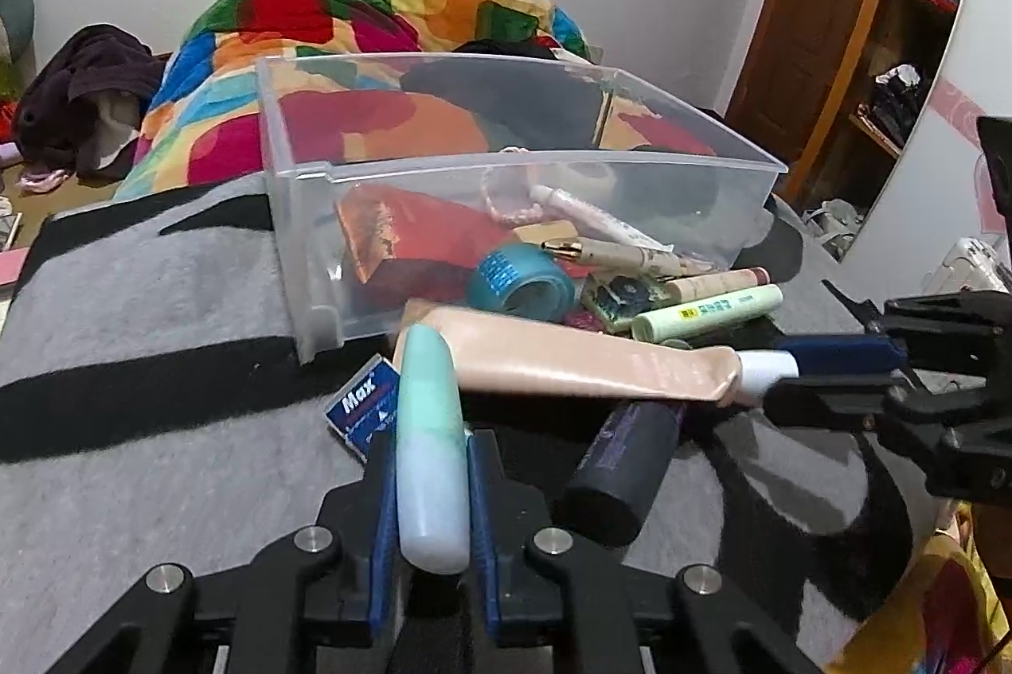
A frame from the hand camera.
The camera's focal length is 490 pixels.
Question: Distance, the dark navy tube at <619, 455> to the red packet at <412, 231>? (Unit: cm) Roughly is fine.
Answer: roughly 9 cm

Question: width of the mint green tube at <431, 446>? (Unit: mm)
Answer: Somewhere near 16 mm.

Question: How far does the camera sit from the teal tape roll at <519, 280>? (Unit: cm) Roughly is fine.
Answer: About 17 cm from the camera.

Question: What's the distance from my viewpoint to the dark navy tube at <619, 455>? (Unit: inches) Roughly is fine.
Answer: Estimated at 5 in.

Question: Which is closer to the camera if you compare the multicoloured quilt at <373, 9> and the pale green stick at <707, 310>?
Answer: the pale green stick

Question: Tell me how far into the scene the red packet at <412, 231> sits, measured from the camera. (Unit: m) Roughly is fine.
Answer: The depth is 0.16 m.

